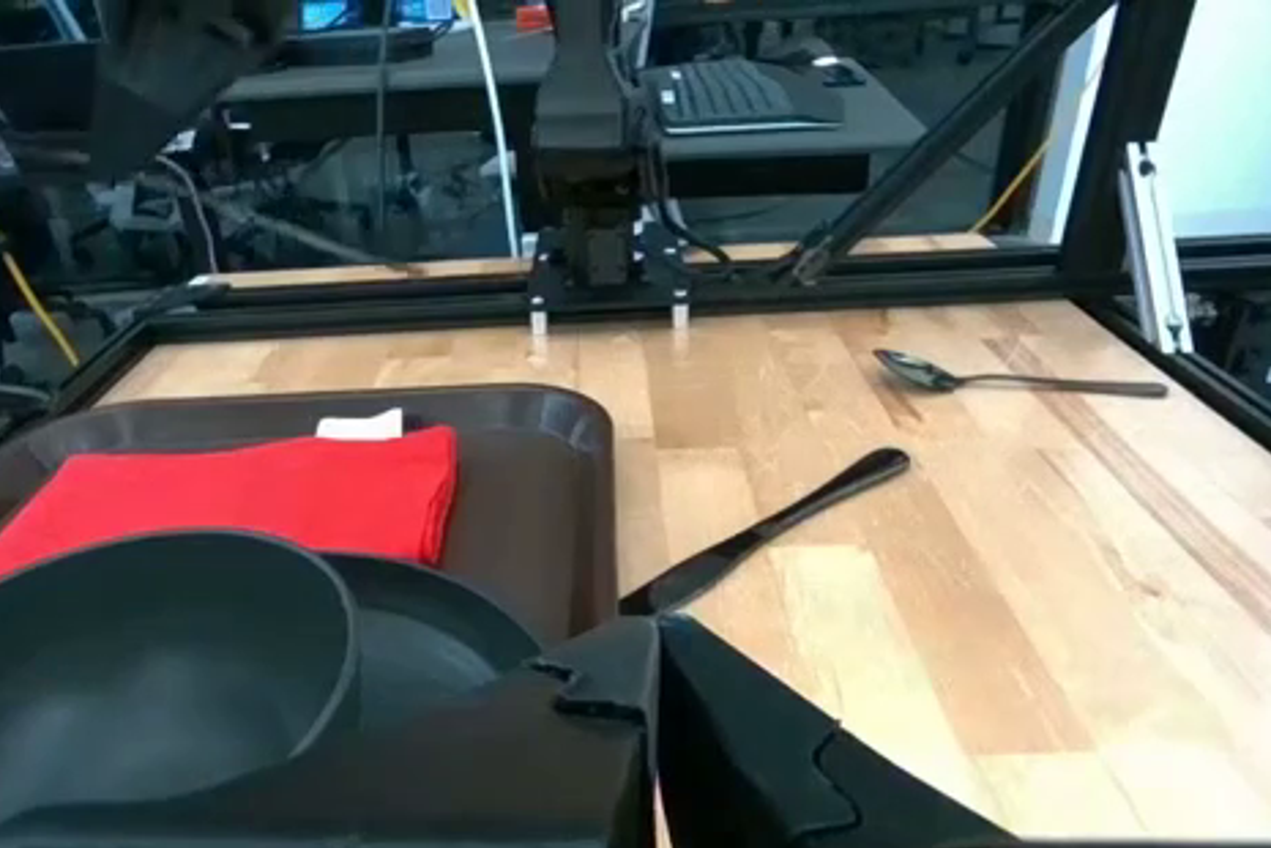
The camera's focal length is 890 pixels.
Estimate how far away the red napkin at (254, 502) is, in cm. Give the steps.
Real size ≈ 22.8 cm
Edge pixels: (20, 512), (452, 494)
Size in pixels = sqrt((452 - 20)^2 + (512 - 494)^2) = 432 px
Distance from the camera = focal length * real size / size in pixels = 890 * 22.8 / 432 = 47.0 cm
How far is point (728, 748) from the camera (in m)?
0.072
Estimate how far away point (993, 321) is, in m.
0.644
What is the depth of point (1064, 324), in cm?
63.9
